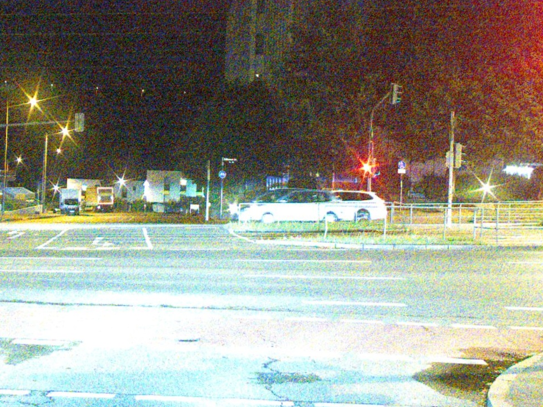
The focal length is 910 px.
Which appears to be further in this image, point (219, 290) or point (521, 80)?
point (521, 80)

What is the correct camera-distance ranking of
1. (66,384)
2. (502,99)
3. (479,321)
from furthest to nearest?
(502,99) → (479,321) → (66,384)

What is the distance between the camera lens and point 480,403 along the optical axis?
23.7 ft

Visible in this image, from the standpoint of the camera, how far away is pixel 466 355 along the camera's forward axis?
948 centimetres

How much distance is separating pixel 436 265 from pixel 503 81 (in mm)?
35257

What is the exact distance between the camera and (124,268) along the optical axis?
17.7 m

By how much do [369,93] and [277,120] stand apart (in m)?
5.47

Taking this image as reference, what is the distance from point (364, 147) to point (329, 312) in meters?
41.6

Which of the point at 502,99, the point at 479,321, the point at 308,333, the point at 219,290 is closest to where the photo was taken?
the point at 308,333

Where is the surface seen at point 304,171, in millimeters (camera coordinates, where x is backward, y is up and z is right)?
(-63815, 2106, 2262)

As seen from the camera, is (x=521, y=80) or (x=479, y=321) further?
(x=521, y=80)

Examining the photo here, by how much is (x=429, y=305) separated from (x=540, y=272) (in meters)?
5.79

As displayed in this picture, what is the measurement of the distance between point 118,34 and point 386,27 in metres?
28.9

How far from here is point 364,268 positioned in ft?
61.5

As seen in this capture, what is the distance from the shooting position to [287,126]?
196 ft

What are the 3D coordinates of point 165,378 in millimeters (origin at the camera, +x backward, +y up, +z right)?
(-7688, -1416, -902)

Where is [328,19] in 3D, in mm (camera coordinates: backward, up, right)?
(-54209, 10402, 3355)

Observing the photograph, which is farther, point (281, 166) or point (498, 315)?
point (281, 166)

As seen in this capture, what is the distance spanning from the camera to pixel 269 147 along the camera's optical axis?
58886 mm

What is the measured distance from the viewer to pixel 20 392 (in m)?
6.97

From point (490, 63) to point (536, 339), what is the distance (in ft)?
150

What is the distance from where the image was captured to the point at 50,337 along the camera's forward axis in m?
9.45

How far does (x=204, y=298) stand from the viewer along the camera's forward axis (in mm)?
13485
